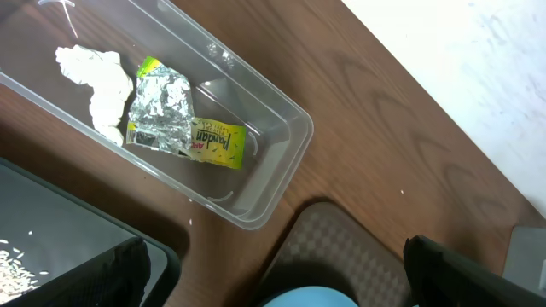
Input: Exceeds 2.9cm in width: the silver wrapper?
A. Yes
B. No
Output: A
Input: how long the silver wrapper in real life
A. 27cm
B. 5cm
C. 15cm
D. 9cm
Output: D
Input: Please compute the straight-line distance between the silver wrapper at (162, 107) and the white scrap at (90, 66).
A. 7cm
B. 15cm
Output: A
